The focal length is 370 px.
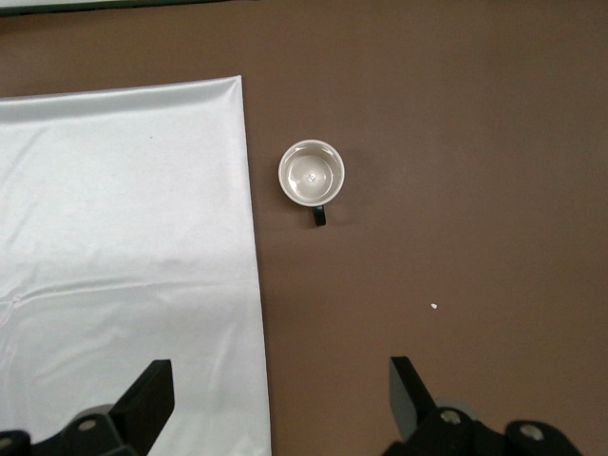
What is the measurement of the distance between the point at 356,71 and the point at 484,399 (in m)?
0.596

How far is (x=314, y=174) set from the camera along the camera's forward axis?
23.73 inches

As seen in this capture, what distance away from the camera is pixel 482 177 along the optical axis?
0.607 m

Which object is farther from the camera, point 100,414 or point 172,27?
point 172,27

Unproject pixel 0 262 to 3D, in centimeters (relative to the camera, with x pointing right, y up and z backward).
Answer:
(-52.4, -5.7, -62.3)

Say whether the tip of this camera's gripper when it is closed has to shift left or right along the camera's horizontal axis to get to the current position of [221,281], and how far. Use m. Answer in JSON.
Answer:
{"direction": "left", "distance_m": 0.132}

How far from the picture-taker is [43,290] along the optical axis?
625 millimetres

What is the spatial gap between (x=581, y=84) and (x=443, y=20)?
0.250 metres

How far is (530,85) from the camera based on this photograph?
598mm

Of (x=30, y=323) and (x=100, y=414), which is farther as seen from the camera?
(x=30, y=323)

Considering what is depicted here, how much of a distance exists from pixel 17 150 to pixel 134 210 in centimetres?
22.0

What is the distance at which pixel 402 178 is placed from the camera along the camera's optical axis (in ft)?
2.001

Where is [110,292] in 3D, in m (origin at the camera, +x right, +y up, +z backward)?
(-0.335, -0.107, -0.624)

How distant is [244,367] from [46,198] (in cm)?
44.3

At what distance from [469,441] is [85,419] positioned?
107 millimetres

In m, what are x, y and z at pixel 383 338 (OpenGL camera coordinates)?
(0.131, -0.185, -0.623)

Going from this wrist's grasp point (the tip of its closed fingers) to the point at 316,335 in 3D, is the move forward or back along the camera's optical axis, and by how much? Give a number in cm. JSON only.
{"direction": "forward", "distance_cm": 46.1}

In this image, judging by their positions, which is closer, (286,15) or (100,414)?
(100,414)

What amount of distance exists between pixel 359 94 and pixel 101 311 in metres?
0.570

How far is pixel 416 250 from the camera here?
615mm

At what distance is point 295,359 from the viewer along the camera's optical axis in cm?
62.8

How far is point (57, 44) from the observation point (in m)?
0.605

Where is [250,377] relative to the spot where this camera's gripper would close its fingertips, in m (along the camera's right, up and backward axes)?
(-0.086, -0.195, -0.466)

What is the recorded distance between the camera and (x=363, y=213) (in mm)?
614

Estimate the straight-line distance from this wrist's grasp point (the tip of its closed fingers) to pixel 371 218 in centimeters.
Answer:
47.3
